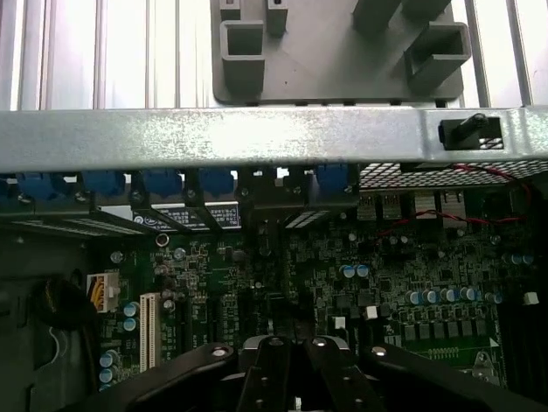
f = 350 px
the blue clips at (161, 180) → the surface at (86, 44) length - 8.8 inches
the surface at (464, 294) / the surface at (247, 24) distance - 9.5 inches
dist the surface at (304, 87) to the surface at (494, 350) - 9.4 inches
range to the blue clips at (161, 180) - 4.7 inches
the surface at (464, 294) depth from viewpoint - 9.4 inches
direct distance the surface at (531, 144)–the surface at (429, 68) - 7.1 inches
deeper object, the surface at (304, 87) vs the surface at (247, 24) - the surface at (304, 87)
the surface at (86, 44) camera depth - 10.8 inches
